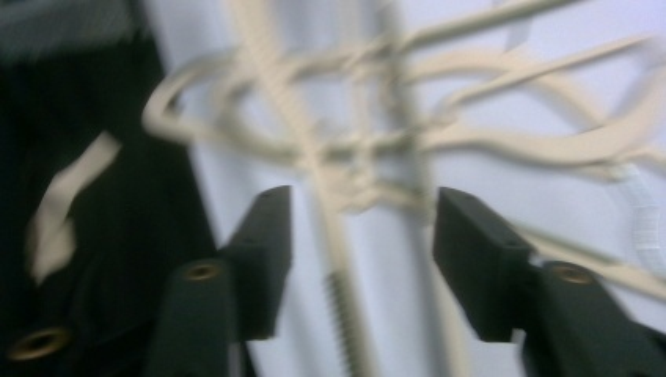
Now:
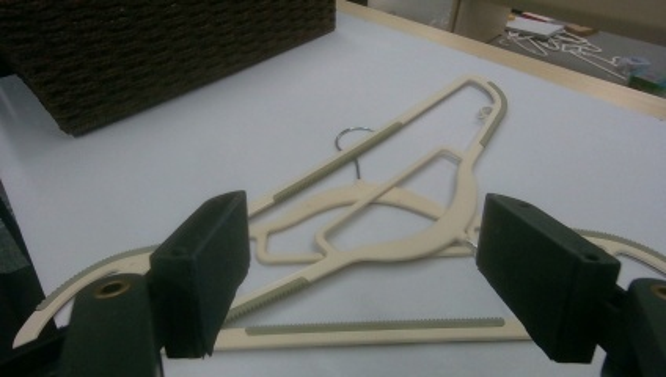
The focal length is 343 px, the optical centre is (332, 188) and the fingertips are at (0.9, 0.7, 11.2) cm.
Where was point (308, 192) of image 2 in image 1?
[452, 43]
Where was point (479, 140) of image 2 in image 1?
out of view
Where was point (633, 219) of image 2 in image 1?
out of view
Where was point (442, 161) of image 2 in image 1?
[633, 55]
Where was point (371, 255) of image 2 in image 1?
[498, 142]
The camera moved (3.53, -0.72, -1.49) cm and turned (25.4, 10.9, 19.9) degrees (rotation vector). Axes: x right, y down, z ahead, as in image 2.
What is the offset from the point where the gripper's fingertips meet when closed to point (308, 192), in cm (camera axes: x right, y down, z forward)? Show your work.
In image 1: (452, 43)
Lens distortion: small
Corrected for the turn = (452, 43) rotated by (-25.4, -10.9, -19.9) degrees = (351, 186)
Parallax in x = 351 - 308 = 43 px
Pixels from centre = 351 - 332 = 19 px
Depth = (focal length · move right - pixels from centre · move ahead) / parallax = (343 · 3.53 - 19 · (-1.49)) / 43 = (1210.79 - (-28.31)) / 43 = 1239.1 / 43 = 28.8 cm
Right of the camera = (x - centre x) · depth / focal length = (308 - 332) · 28.8 / 343 = -2.0 cm
Down from the camera = (y - centre y) · depth / focal length = (192 - 188) · 28.8 / 343 = 0.3 cm
From the fingertips = (right, down, depth) - fingertips = (-2.0, 0.3, 28.8) - (0.9, 0.7, 11.2) = (-2.9, -0.4, 17.6) cm
Would closing now pinch that exact spot? no
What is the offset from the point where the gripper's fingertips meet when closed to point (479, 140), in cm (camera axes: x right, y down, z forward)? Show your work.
In image 1: out of view, so can't triangulate
Depth by eye ≈ 31.8 cm
Right of the camera = (x - centre x) · depth / focal length = (479 - 332) · 31.8 / 343 = 13.6 cm
Down from the camera = (y - centre y) · depth / focal length = (140 - 188) · 31.8 / 343 = -4.5 cm
From the fingertips = (right, down, depth) - fingertips = (13.6, -4.5, 31.8) - (0.9, 0.7, 11.2) = (12.7, -5.2, 20.6) cm
Would closing now pinch that exact spot? no
